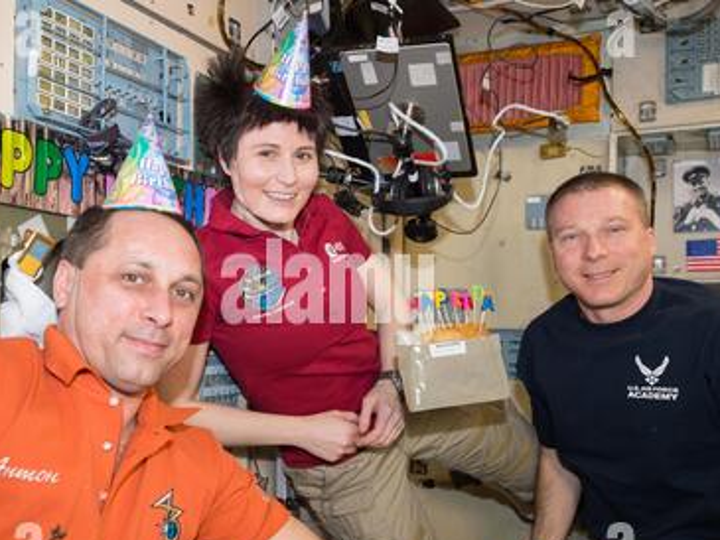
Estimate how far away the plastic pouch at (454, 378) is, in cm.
198.7
